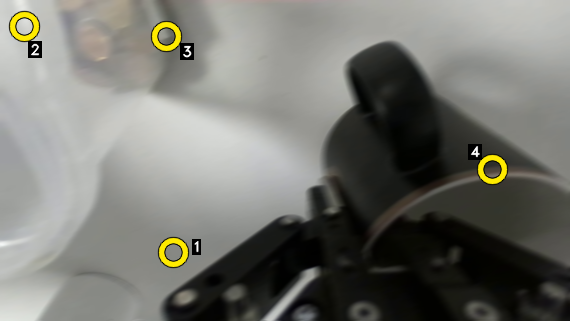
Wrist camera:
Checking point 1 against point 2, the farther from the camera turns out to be point 1.
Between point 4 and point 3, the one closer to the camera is point 4.
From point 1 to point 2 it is 0.199 m.
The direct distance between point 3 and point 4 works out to 0.171 m.
